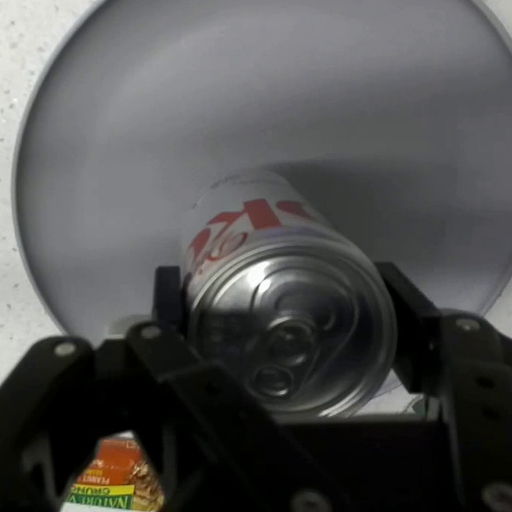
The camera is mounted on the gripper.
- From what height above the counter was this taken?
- 11 in
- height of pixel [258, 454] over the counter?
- 9 in
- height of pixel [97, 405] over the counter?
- 7 in
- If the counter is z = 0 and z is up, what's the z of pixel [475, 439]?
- 8 in
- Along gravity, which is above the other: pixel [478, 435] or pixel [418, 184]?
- pixel [478, 435]
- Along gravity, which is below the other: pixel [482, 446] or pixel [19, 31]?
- pixel [19, 31]
